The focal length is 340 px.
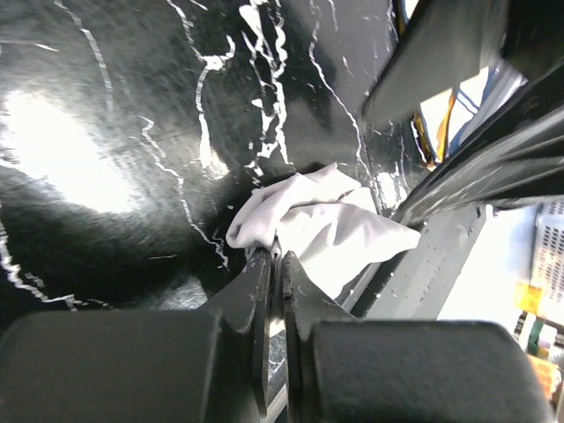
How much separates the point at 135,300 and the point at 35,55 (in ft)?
0.265

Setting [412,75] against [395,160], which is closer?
[412,75]

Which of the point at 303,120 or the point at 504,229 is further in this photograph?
the point at 504,229

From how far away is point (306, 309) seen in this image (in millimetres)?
83

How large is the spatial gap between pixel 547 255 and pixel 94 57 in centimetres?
89.0

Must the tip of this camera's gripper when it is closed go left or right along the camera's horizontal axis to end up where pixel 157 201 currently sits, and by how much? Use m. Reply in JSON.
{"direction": "left", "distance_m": 0.043}

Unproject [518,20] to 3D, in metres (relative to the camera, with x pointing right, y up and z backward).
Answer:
(0.106, 0.087, -0.153)

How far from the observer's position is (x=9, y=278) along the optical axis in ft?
0.311

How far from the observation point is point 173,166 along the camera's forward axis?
125mm

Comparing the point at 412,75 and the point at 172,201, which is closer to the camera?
the point at 172,201

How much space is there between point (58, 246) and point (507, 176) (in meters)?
0.157

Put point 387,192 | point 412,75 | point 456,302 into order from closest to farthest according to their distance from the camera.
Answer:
point 412,75 → point 387,192 → point 456,302

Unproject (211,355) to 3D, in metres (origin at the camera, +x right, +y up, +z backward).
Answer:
(-0.009, -0.018, -0.044)

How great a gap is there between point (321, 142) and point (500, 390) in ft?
0.530

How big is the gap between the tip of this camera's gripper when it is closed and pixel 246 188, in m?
0.034

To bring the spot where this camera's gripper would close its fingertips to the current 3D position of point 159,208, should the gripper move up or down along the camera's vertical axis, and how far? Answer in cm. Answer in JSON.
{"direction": "up", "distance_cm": 2.2}

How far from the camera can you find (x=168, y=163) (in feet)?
0.404

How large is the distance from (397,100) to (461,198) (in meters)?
0.063

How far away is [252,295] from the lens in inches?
3.68

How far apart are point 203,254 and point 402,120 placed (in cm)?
17.6

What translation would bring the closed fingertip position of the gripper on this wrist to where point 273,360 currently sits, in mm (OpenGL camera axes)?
(-3, -59, -33)

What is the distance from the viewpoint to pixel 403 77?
161 millimetres

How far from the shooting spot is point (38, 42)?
0.299 ft

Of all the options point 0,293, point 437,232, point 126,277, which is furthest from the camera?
point 437,232

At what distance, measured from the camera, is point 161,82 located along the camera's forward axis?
11.7 centimetres

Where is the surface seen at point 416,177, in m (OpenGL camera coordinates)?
(0.106, 0.030, -0.273)

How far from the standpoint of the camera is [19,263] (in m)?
0.096
